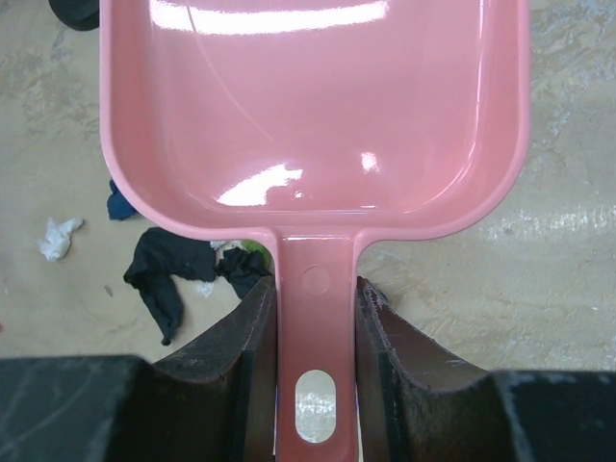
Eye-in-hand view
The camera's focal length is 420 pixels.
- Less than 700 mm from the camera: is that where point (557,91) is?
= yes
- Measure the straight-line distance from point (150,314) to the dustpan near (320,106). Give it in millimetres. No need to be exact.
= 325
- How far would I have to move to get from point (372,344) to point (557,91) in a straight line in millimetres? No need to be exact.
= 309
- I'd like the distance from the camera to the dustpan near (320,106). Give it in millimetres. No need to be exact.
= 151
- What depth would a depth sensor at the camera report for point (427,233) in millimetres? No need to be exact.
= 128
